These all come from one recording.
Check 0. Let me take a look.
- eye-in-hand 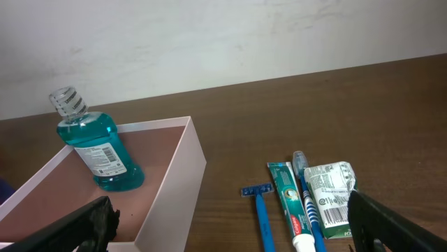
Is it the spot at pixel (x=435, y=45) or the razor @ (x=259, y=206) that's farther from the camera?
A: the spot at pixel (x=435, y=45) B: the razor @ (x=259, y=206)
A
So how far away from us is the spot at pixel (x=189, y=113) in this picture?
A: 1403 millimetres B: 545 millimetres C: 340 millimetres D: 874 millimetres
B
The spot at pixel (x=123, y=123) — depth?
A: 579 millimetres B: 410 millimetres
A
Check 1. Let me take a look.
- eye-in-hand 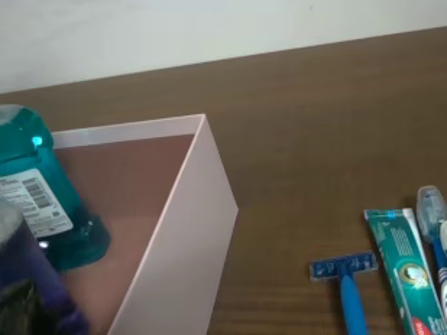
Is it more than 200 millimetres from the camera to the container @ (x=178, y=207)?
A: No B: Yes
B
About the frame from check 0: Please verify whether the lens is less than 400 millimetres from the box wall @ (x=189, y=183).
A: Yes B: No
A
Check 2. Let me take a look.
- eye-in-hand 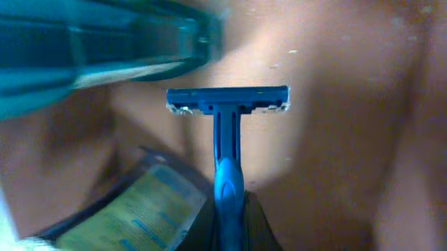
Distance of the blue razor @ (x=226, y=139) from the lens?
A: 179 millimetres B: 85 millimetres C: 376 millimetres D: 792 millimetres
B
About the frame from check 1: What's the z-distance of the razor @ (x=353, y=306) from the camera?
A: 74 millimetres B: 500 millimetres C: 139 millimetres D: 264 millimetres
D
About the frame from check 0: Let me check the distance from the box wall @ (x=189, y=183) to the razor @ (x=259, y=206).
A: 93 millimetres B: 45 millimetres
A
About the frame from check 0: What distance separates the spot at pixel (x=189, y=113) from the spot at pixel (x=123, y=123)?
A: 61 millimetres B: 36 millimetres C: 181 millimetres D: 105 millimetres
C
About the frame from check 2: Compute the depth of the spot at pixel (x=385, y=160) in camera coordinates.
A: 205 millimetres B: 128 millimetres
B
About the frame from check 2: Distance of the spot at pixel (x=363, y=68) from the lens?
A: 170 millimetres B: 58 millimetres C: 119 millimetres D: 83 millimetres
C
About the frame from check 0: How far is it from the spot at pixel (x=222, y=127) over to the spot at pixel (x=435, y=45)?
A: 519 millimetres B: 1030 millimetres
A
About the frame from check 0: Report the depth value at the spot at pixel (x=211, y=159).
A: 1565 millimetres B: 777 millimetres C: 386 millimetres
C
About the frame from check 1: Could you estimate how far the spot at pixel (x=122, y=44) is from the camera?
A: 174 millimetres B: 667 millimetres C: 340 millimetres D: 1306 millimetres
B
